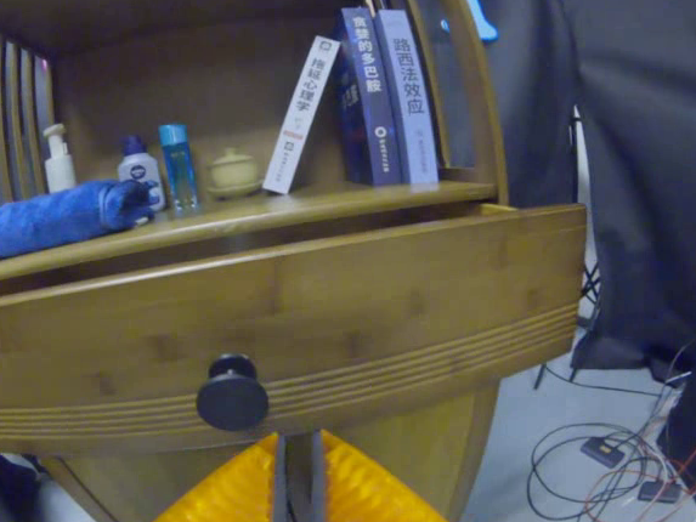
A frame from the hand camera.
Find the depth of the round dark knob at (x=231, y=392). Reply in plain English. Looking through the camera, the round dark knob at (x=231, y=392) is about 7.3 in away.
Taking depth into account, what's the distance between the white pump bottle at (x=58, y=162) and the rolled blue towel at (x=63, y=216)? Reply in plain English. As the crow flies, the white pump bottle at (x=58, y=162) to the rolled blue towel at (x=63, y=216) is 9.1 in.
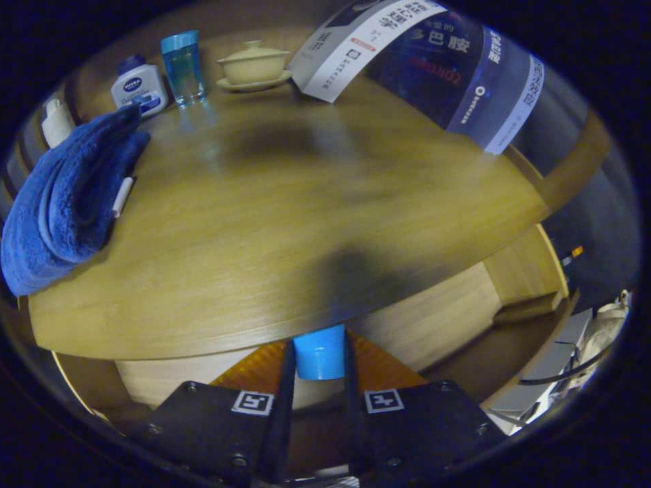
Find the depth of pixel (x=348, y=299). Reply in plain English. Looking through the camera, pixel (x=348, y=299) is about 3.5 in away.
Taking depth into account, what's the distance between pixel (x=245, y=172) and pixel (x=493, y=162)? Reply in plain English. As the crow flies, pixel (x=245, y=172) to pixel (x=493, y=162) is 8.8 in.
